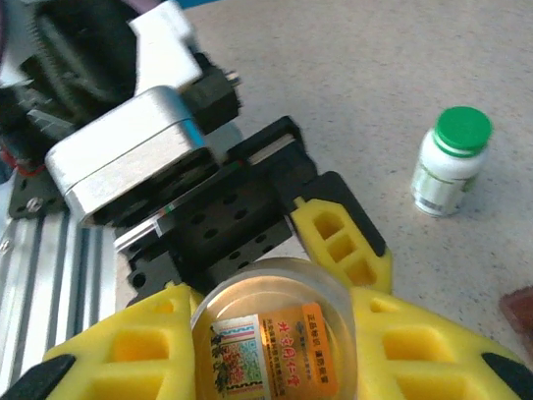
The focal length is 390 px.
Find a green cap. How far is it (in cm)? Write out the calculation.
Position in the image: (462, 134)
Edges: (435, 131), (491, 131)
Size in the image = 491 - 435 = 56 px
Actual size ≈ 3.9 cm
Depth = focal length · actual size / size in the image = 390 · 3.9 / 56 = 27.2 cm
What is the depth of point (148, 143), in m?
0.10
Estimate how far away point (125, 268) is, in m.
0.38
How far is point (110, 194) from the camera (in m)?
0.10
